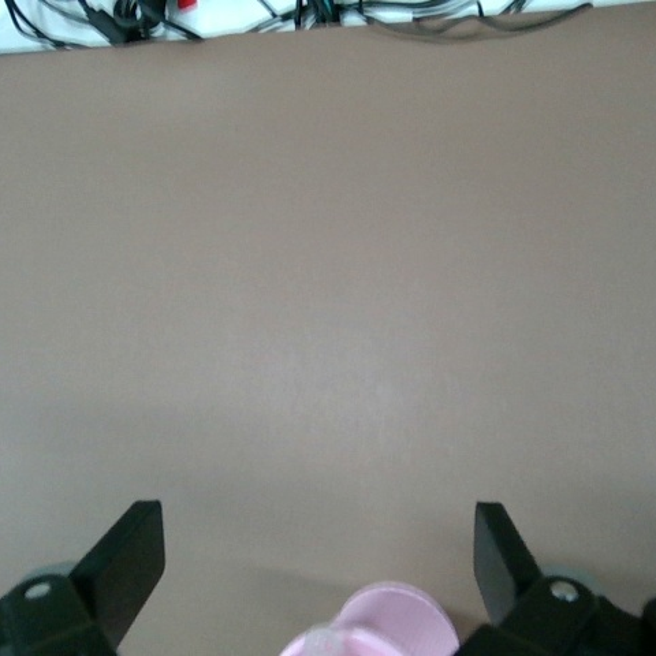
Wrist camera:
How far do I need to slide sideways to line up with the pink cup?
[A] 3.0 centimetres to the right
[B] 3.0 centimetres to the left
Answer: [A]
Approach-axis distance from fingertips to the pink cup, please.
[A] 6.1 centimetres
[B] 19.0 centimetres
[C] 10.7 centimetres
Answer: [C]
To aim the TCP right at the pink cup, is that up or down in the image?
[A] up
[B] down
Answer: [B]
